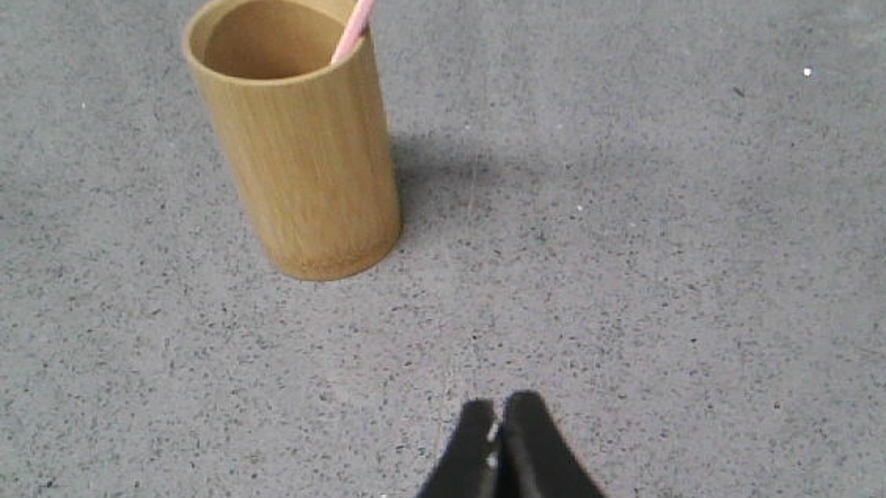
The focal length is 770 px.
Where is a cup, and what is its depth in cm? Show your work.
Pixel: (299, 120)
Endpoints: (226, 158), (380, 98)
Apparent size = √((380 - 226)² + (158 - 98)²) = 165 px
Real size ≈ 7.4 cm
Depth = focal length × real size / apparent size = 770 × 7.4 / 165 = 34.5 cm
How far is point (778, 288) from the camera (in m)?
0.403
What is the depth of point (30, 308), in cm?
39.9
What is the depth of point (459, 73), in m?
0.532
